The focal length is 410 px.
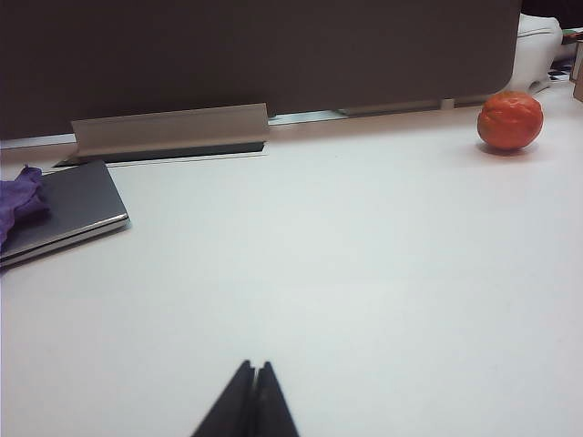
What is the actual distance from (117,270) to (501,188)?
421mm

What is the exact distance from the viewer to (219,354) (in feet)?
0.994

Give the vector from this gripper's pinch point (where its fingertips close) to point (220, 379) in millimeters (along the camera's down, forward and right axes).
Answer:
(74, 188, -43)

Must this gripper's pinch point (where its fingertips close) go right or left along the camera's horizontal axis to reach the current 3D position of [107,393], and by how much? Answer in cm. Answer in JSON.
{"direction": "left", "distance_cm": 12.1}

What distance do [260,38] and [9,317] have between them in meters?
0.537

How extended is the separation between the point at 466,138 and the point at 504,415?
17.97 inches

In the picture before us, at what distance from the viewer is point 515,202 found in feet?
1.444

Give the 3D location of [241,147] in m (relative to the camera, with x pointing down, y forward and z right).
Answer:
(-0.119, 0.705, -0.093)

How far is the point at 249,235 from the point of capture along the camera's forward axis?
1.460ft

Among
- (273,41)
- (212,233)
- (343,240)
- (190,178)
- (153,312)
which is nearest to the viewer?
(153,312)

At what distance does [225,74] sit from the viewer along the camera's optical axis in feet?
2.383

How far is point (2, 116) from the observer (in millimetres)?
811

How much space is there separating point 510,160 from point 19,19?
31.88 inches

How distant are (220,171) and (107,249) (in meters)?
0.214

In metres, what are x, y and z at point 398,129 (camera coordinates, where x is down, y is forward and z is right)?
(-0.144, 0.683, 0.167)

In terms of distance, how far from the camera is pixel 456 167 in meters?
0.533

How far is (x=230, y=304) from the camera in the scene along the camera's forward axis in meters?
0.351

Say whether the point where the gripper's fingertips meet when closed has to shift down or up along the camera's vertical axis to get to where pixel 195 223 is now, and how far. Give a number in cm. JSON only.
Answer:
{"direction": "up", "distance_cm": 3.0}

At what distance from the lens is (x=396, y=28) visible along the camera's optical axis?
0.667 m

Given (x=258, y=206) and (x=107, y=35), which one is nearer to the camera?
(x=258, y=206)

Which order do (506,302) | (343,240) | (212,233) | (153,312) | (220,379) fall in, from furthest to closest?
1. (212,233)
2. (343,240)
3. (153,312)
4. (506,302)
5. (220,379)

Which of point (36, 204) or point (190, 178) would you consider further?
point (190, 178)

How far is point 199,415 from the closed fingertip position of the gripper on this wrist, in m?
0.195

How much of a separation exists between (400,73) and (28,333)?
25.17 inches

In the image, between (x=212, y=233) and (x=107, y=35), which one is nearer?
(x=212, y=233)

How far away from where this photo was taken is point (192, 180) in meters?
0.598

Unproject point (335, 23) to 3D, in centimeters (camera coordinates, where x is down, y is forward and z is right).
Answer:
(-31.1, 66.7, 6.2)
